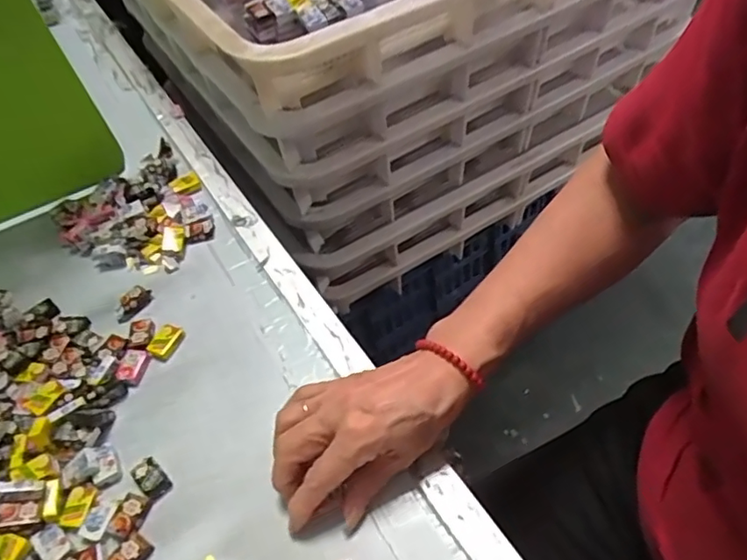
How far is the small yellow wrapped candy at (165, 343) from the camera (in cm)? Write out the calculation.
Edge pixels: (176, 326), (153, 358)
Real size: about 3.1 cm
Apparent size = sqrt((176 - 153)^2 + (358 - 326)^2) = 39 px
Focal length: about 560 px
Depth = focal length * real size / apparent size = 560 * 3.1 / 39 = 44.5 cm
